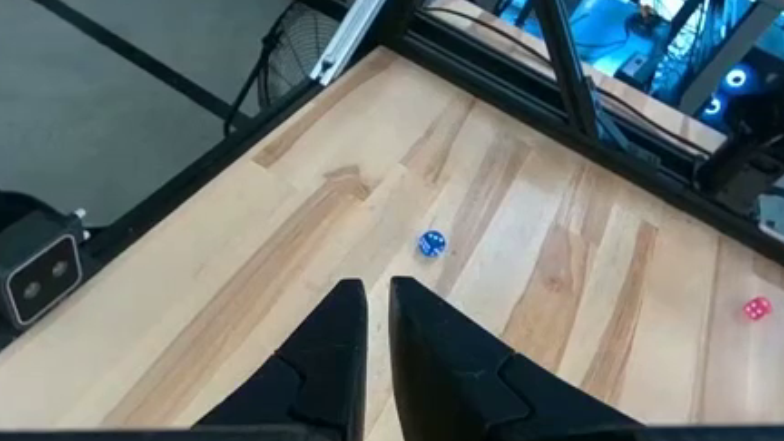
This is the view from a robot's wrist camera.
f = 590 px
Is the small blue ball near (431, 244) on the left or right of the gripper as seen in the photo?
right
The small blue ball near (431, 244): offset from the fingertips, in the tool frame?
right: 6.0 centimeters, down: 12.0 centimeters and forward: 30.2 centimeters
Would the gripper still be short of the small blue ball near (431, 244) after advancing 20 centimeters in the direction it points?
yes
